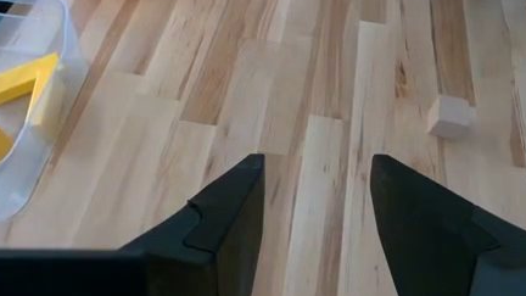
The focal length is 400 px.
| the plain wood cube at <452, 113> est. width | 40 millimeters |
| the plain wood cube at <452, 113> depth | 378 millimeters |
